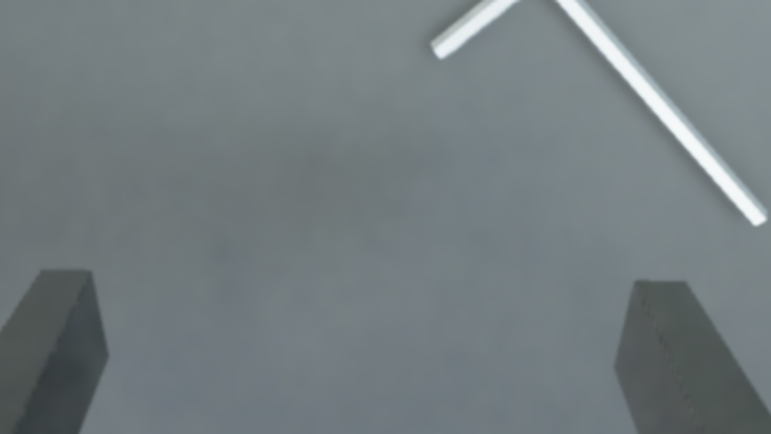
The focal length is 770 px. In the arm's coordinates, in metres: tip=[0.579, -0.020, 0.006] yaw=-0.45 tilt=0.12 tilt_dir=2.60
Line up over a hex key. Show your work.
Hex key: at (614, 57)
Going straight down, the gripper lands at: (395, 126)
Error right in the picture ≈ 0.045 m
Error up in the picture ≈ 0.023 m
Picture right, in the arm's axes = (cos(yaw), sin(yaw)) = (cos(-0.45), sin(-0.45)) = (0.900, -0.435)
Picture up, in the arm's axes = (-sin(yaw), cos(yaw)) = (0.435, 0.900)
Move = error right × picture right + error up × picture up = 0.045 × (0.900, -0.435) + 0.023 × (0.435, 0.900) = (0.051, 0.001) m
New position = tip + move = (0.579, -0.020) + (0.051, 0.001) = (0.630, -0.019) m
Length of the move = √(0.051² + 0.001²) = 0.051 m
Lined up before moving (within 0.02 m)? 0.051 ≥ 0.02, so no
